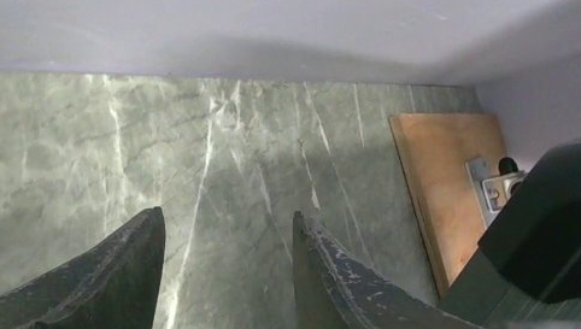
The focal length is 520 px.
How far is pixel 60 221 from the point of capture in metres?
0.21

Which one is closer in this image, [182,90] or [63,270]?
[63,270]

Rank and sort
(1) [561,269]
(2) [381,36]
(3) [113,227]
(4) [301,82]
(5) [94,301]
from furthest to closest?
(4) [301,82] > (2) [381,36] > (3) [113,227] > (1) [561,269] > (5) [94,301]

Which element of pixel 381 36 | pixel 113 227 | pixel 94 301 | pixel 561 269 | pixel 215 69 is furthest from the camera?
pixel 381 36

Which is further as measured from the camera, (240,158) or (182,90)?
(240,158)

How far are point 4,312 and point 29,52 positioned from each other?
15.7cm

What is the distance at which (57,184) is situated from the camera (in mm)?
210

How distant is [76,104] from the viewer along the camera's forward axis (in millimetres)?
228

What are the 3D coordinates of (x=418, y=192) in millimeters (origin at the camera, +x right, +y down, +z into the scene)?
(126, 27, 528)

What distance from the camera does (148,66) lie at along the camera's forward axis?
266 millimetres

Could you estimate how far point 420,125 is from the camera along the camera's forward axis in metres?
0.57

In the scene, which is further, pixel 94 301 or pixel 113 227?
pixel 113 227

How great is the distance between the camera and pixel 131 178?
0.24 m

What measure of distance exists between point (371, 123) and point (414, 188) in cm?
8.4

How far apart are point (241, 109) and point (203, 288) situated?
0.397ft

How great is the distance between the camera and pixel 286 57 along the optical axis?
1.081 feet

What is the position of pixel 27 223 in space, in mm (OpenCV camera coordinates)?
(-103, 23, 195)

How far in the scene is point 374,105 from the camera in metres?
0.52

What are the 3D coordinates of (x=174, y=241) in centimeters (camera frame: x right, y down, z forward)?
(-5.8, 3.9, 25.7)

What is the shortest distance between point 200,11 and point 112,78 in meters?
0.06

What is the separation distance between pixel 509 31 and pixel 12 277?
0.46 meters

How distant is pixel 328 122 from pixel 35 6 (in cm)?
28.2

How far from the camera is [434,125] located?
610 mm
